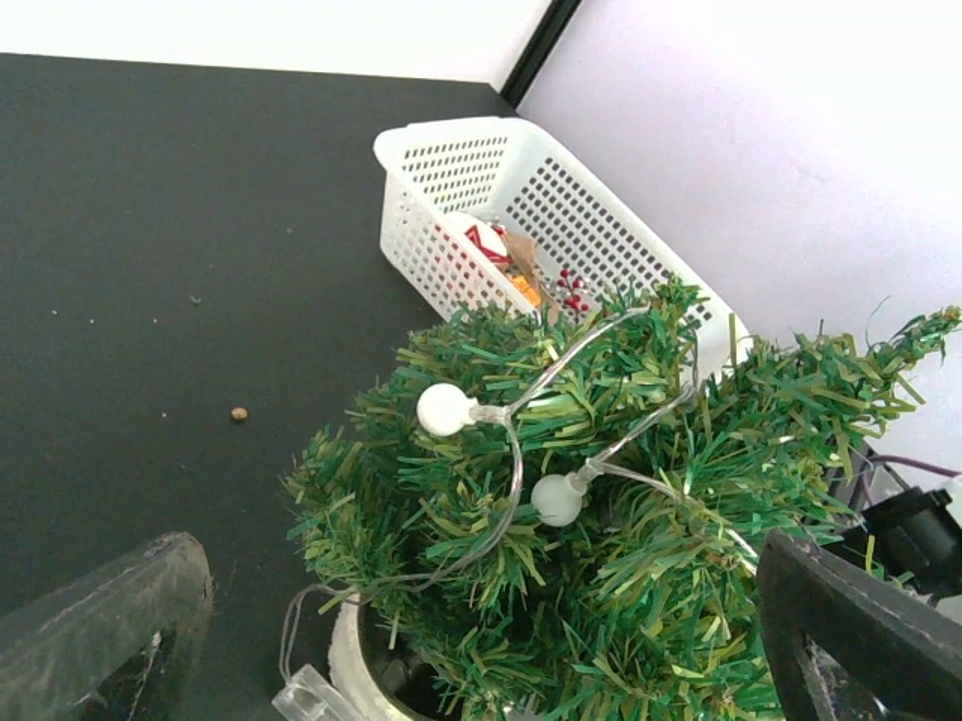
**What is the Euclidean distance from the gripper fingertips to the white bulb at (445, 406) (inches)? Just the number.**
3.2

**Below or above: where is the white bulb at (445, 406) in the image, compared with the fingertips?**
above

